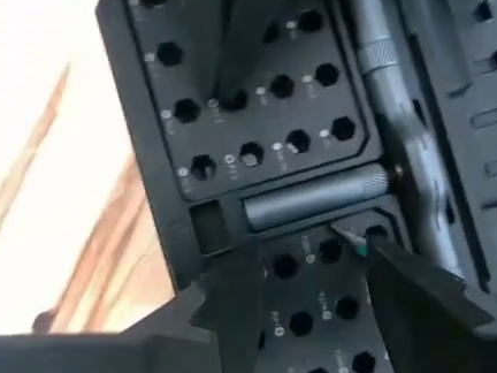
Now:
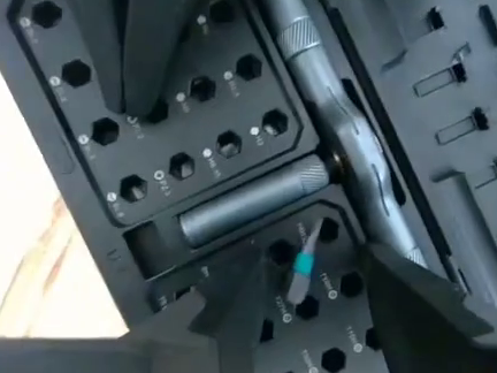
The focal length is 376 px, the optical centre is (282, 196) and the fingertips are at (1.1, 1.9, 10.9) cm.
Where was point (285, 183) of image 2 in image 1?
[348, 185]
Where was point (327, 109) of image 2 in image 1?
[396, 124]
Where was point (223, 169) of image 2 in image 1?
[290, 164]
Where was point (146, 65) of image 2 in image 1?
[239, 56]
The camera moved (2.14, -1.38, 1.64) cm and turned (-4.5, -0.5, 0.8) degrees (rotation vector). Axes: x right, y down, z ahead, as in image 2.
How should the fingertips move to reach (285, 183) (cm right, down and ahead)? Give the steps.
Same point in image 1: (348, 185)
Lens distortion: small
Without the rotation = (348, 185) rotated by (4.5, 0.5, -0.8) degrees = (351, 154)
Parallax in x = 351 - 285 = 66 px
Pixels from centre = 351 - 282 = 69 px
Depth = (focal length * move right - pixels from centre * move ahead) / parallax = (376 * 2.14 - 69 * 1.64) / 66 = (804.64 - 113.16) / 66 = 691.48 / 66 = 10.5 cm
Right of the camera = (x - centre x) * depth / focal length = (285 - 282) * 10.5 / 376 = 0.1 cm
Down from the camera = (y - centre y) * depth / focal length = (183 - 196) * 10.5 / 376 = -0.4 cm
From the fingertips = (right, down, depth) - fingertips = (0.1, -0.4, 10.5) - (1.1, 1.9, 10.9) = (-1.0, -2.3, -0.4) cm
If I closed now, would that point be between the fingertips? no
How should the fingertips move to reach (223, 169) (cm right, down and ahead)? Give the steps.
Same point in image 1: (290, 164)
Lens distortion: small
Without the rotation = (290, 164) rotated by (4.5, 0.5, -0.8) degrees = (293, 134)
Parallax in x = 293 - 223 = 70 px
Pixels from centre = 293 - 282 = 11 px
Depth = (focal length * move right - pixels from centre * move ahead) / parallax = (376 * 2.14 - 11 * 1.64) / 70 = (804.64 - 18.04) / 70 = 786.6 / 70 = 11.2 cm
Right of the camera = (x - centre x) * depth / focal length = (223 - 282) * 11.2 / 376 = -1.8 cm
Down from the camera = (y - centre y) * depth / focal length = (169 - 196) * 11.2 / 376 = -0.8 cm
From the fingertips = (right, down, depth) - fingertips = (-1.8, -0.8, 11.2) - (1.1, 1.9, 10.9) = (-2.9, -2.7, 0.3) cm
If I closed now, would that point be between the fingertips? no
